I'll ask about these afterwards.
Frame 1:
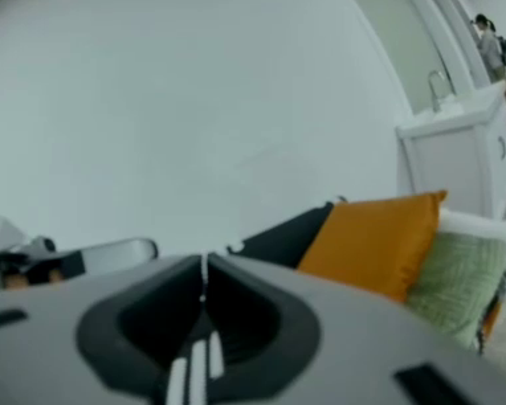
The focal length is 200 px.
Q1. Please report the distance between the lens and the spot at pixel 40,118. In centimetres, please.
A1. 50.8

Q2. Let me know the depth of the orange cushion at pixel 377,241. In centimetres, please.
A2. 49.9

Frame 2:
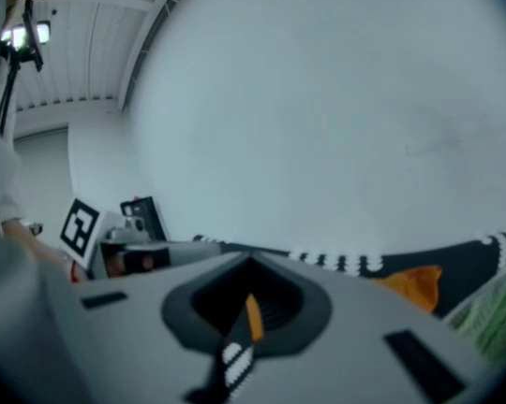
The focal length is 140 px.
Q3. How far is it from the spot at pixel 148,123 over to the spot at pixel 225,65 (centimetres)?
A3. 116.5

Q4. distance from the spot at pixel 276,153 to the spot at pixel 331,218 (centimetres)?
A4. 27.9

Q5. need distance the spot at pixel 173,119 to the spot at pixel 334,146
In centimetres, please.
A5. 98.0

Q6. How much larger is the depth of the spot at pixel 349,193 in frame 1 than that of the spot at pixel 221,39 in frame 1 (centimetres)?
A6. 27.0

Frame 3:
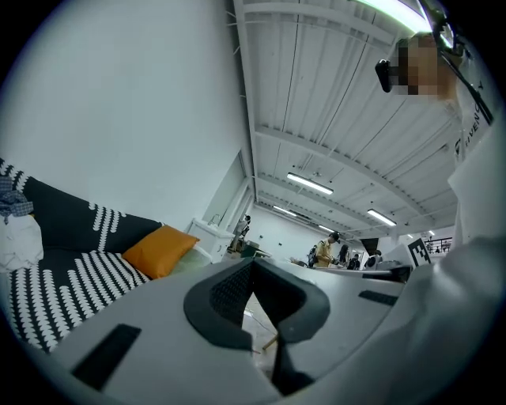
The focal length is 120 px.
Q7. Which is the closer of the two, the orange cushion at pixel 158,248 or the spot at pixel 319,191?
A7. orange cushion at pixel 158,248

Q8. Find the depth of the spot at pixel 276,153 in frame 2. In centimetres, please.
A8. 45.9

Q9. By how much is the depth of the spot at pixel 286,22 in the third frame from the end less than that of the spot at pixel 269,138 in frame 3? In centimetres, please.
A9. 128.0

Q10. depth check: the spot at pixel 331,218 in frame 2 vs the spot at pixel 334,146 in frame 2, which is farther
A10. spot at pixel 331,218 in frame 2

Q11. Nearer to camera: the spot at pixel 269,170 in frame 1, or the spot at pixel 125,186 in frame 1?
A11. spot at pixel 125,186 in frame 1

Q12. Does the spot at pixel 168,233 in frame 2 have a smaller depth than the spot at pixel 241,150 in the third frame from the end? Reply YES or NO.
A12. NO.

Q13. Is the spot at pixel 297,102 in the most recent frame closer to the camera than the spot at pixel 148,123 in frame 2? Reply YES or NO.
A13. NO.

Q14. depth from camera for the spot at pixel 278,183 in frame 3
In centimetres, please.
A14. 375.4

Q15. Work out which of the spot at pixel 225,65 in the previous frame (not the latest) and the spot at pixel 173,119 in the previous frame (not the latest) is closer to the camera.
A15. spot at pixel 225,65 in the previous frame (not the latest)

